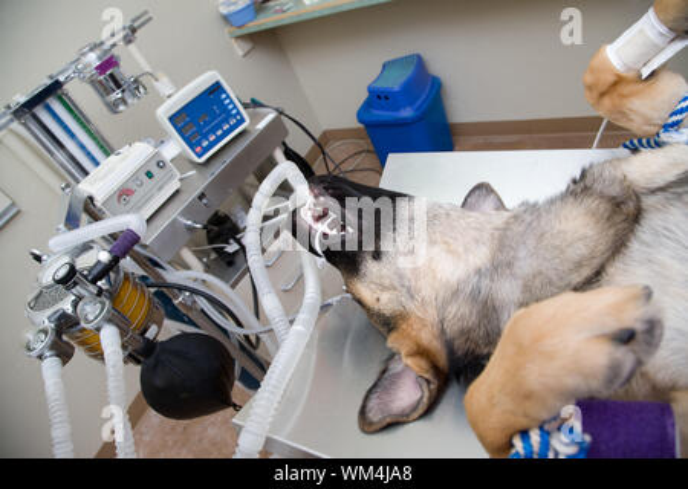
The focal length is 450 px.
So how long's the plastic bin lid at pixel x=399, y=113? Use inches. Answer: 15.9
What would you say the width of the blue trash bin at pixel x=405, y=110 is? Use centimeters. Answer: 39.2
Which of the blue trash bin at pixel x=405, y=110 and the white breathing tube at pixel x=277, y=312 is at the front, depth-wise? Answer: white breathing tube
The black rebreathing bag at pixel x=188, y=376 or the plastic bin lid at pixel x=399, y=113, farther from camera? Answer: plastic bin lid
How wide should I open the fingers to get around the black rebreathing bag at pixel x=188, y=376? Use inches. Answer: 6.6
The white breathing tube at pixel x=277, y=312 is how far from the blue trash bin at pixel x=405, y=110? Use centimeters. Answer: 131.8
